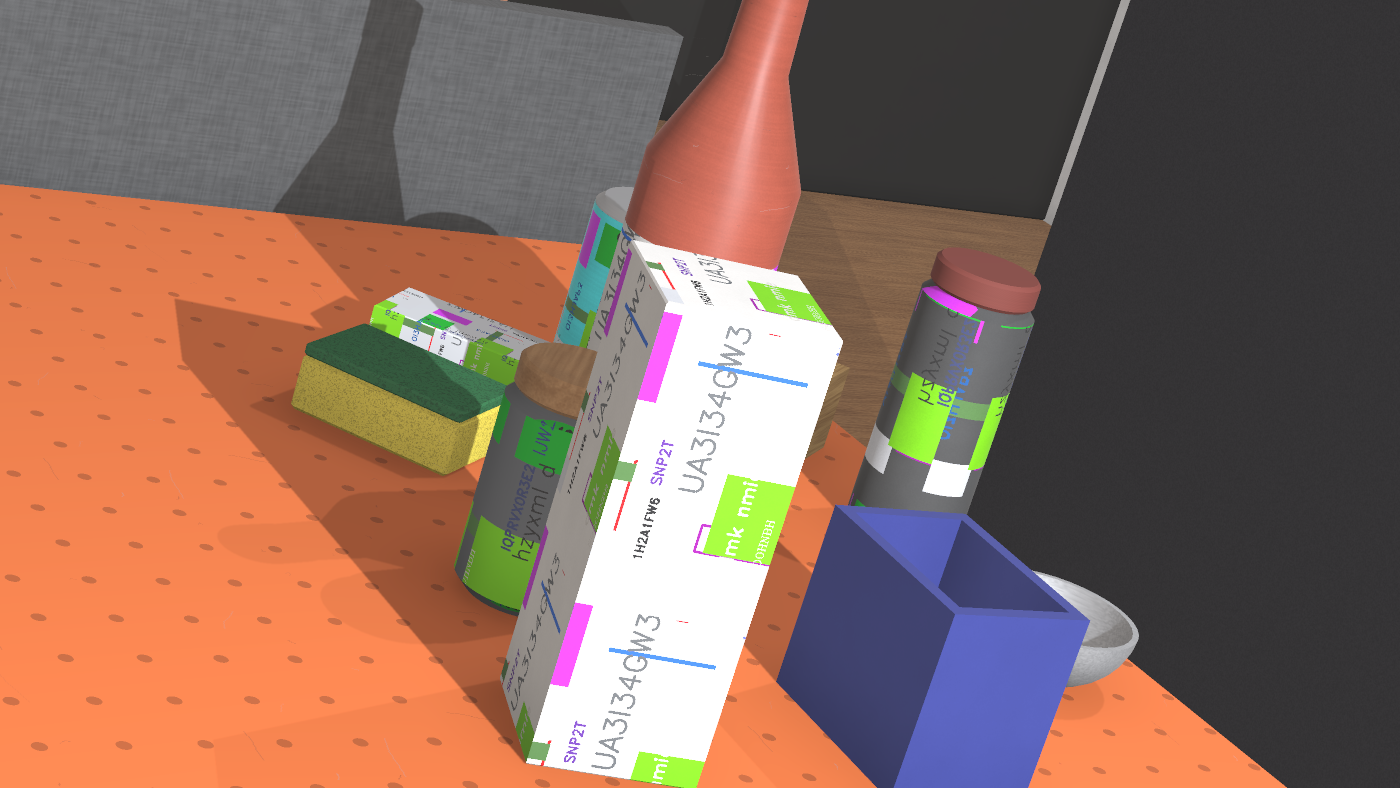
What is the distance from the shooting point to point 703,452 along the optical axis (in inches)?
43.47

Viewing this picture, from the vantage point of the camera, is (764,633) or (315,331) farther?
(315,331)

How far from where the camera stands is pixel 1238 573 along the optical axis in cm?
187.0

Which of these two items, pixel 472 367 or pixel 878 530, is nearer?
pixel 878 530

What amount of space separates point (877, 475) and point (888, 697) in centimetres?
28.1

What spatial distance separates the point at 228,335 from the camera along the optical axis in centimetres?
149.0

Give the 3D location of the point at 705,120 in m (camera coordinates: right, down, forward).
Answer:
(0.003, -0.126, 1.317)

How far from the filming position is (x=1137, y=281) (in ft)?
6.445

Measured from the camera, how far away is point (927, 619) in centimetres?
119.4

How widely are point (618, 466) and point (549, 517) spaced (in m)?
0.088

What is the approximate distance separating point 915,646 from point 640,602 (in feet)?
0.454

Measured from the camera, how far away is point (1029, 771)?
1.238 m

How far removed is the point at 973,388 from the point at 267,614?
0.418 metres

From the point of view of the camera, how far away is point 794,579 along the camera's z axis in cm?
140.5

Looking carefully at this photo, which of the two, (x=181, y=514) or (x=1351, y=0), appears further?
(x=1351, y=0)

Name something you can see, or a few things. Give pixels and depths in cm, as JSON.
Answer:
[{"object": "bin", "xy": [929, 654], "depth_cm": 119.1}, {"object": "box", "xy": [666, 515], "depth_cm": 111.1}]

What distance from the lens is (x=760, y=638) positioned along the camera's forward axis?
4.348ft

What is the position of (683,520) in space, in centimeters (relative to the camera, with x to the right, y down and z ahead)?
(-0.6, 4.9, 111.4)
